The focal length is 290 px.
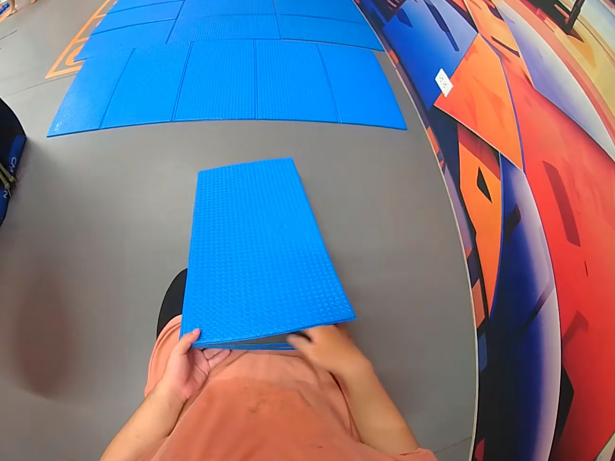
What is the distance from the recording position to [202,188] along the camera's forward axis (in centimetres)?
84.9

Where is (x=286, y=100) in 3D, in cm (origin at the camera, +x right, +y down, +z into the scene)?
(-7.5, -56.1, 117.0)

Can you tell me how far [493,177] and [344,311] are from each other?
29.90 inches

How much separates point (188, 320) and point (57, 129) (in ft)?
3.925

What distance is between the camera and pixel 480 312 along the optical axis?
924mm

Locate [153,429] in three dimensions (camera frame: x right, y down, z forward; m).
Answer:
(-0.230, 0.331, 0.338)

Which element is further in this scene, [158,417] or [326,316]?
[326,316]

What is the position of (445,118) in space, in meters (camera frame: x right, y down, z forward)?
(0.628, -0.474, 1.103)

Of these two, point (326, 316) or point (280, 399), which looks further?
point (326, 316)

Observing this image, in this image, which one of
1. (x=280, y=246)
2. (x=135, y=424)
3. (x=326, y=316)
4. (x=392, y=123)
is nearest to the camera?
(x=135, y=424)

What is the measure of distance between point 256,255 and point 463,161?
902 millimetres

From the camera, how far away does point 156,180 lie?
0.967 meters

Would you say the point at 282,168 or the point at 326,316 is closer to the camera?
the point at 326,316

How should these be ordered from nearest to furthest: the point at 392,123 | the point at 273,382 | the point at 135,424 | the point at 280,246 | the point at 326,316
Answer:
the point at 135,424
the point at 273,382
the point at 326,316
the point at 280,246
the point at 392,123

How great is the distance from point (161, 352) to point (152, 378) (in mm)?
65

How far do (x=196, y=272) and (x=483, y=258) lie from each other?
960mm

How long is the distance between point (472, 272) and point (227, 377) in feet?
3.160

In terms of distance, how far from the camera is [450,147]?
109.9 centimetres

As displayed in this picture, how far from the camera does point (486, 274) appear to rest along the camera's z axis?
90.8 centimetres

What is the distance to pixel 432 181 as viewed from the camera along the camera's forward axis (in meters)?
1.127

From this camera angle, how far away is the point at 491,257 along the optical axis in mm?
882

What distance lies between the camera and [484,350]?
0.876 metres

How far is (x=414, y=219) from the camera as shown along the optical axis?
3.224 feet
